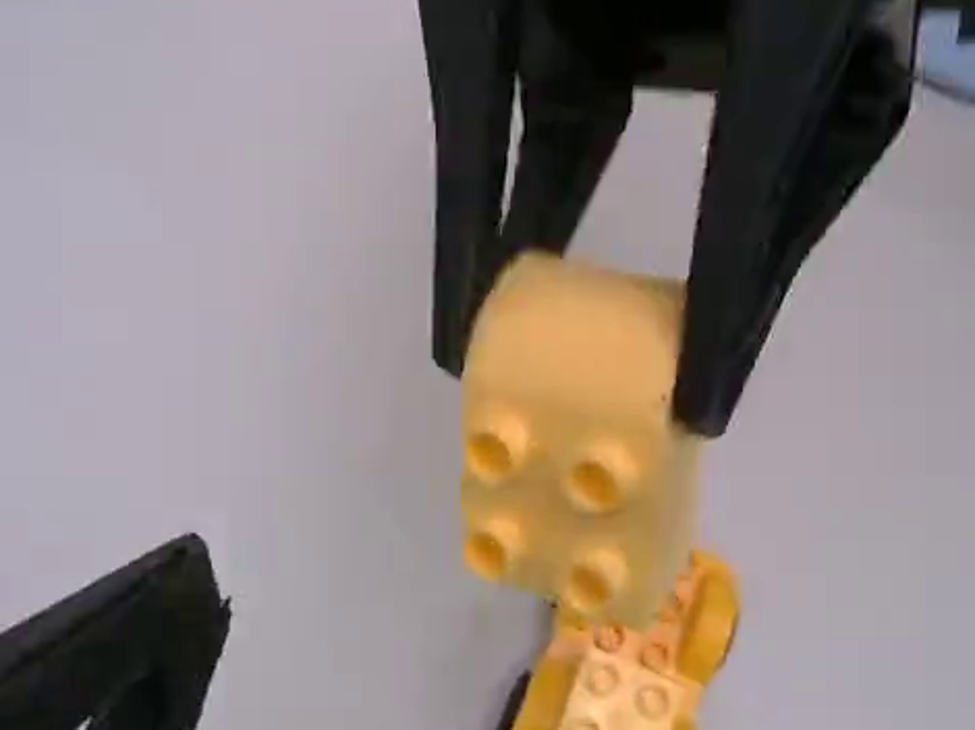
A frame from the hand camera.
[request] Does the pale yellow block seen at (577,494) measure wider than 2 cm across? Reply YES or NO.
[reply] YES
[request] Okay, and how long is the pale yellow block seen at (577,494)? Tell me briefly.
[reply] It's about 4.9 cm long.
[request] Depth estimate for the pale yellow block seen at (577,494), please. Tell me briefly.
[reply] I'd say 10.9 cm.
